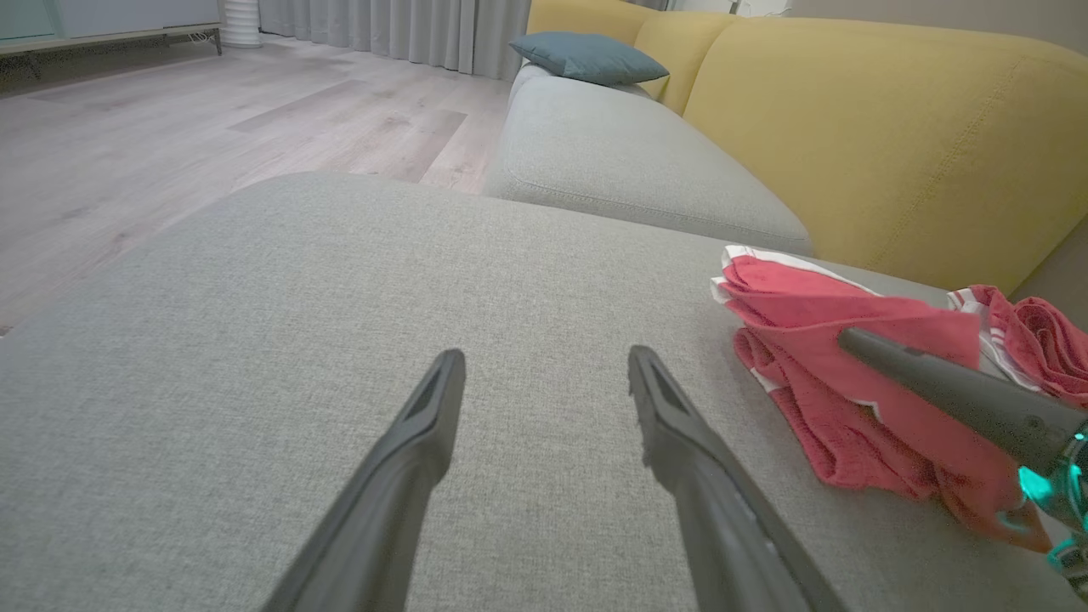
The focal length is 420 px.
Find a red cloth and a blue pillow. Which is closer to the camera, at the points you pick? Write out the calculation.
Red cloth: pixel (897, 447), depth ≈ 20.4 cm
Blue pillow: pixel (591, 58), depth ≈ 150.8 cm
Compare the depths: 20.4 < 150.8
Closer to the camera: red cloth
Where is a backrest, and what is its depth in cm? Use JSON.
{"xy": [908, 128], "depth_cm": 59.4}
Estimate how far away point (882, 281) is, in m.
0.464
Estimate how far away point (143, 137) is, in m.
1.246
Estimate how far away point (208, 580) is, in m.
0.144
